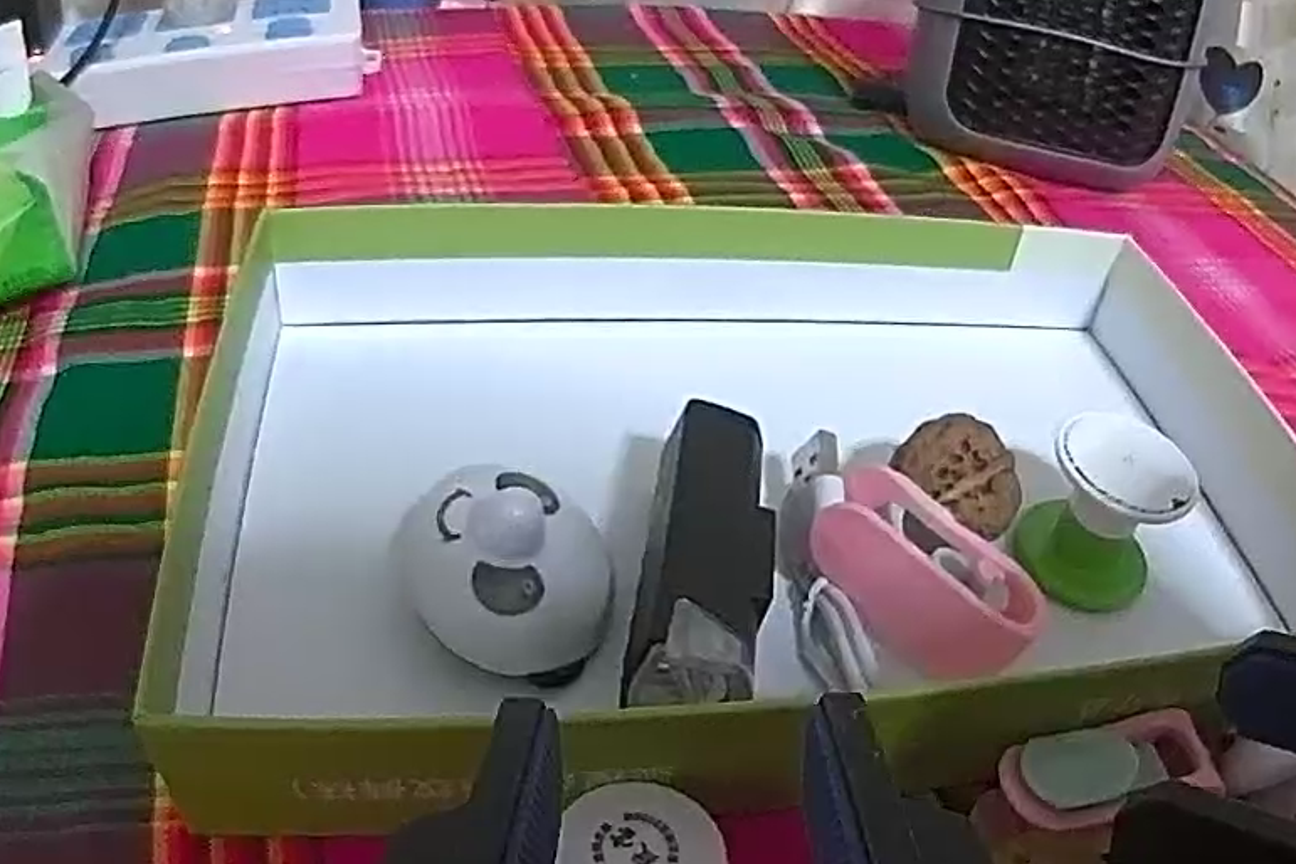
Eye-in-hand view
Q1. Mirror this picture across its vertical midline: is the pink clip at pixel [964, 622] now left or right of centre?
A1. Left

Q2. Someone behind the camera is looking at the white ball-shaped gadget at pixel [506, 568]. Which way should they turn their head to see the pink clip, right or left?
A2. Right

